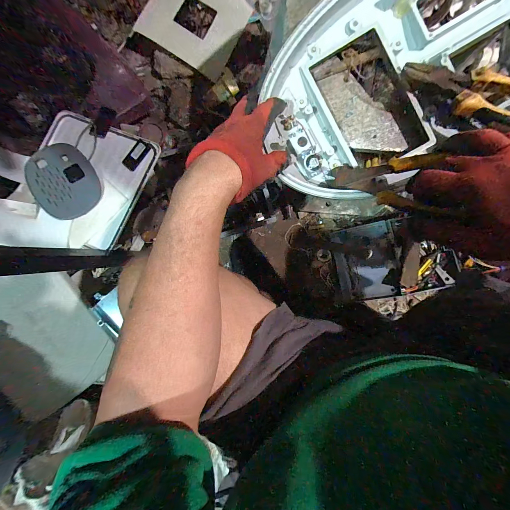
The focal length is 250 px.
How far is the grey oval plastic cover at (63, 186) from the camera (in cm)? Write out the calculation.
Edges: (40, 149), (84, 215)
True span ≈ 19.5 cm
Span in the image = √((84 - 40)² + (215 - 149)²) = 79 px
Depth = focal length × true span / span in the image = 250 × 19.5 / 79 = 61.7 cm
